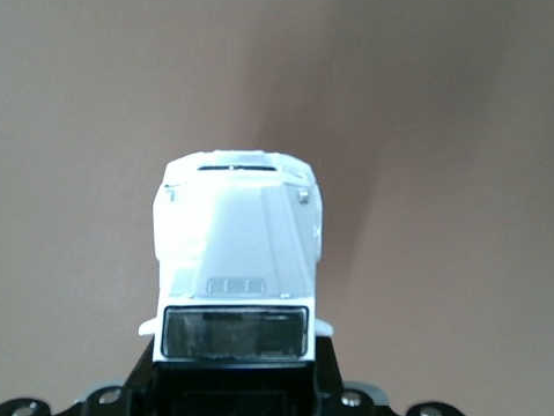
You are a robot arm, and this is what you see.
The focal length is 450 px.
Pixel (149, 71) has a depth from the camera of 26.2 cm.
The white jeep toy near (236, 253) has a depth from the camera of 12.8 cm.
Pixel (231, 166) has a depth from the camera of 13.2 cm.
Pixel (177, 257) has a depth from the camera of 12.9 cm.
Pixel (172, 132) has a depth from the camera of 26.9 cm.
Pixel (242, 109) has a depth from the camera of 26.9 cm.
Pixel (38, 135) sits 26.5 cm from the camera.
